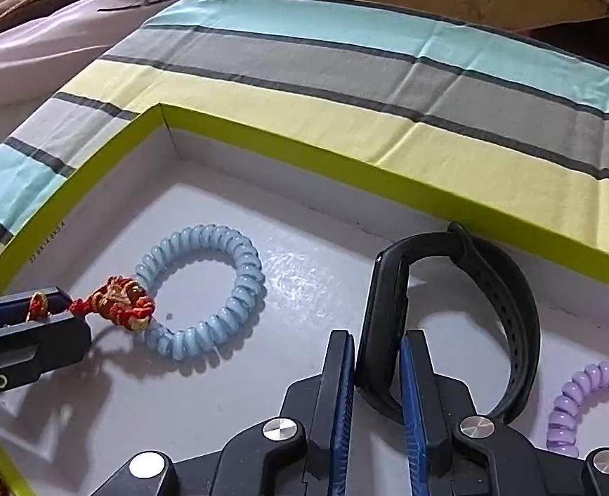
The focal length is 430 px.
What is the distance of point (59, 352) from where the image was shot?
126mm

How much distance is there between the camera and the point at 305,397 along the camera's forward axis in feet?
0.31

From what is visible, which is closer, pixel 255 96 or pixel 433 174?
pixel 433 174

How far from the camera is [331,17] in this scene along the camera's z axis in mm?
275

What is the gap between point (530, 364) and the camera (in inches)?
4.49

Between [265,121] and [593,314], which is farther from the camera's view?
[265,121]

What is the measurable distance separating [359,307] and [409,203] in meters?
0.04

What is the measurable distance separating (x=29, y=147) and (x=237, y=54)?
0.502 ft

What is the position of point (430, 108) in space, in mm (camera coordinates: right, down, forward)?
(63, -72, 207)

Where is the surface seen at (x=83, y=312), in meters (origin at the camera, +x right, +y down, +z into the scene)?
(-0.081, 0.023, 0.142)

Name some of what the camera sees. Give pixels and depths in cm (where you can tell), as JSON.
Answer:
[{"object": "light blue spiral hair tie", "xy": [206, 285]}, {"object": "striped cloth", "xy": [517, 103], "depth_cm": 20.2}, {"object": "black wristband", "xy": [489, 314], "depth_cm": 13.8}]

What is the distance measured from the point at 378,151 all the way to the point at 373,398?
0.383 ft

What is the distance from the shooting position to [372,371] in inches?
4.75

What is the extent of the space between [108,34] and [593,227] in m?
0.60

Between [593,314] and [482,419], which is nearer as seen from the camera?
[482,419]

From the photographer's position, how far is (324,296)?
0.15 m

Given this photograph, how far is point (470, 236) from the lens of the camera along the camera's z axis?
134 mm

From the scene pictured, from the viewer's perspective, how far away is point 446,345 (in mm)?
134
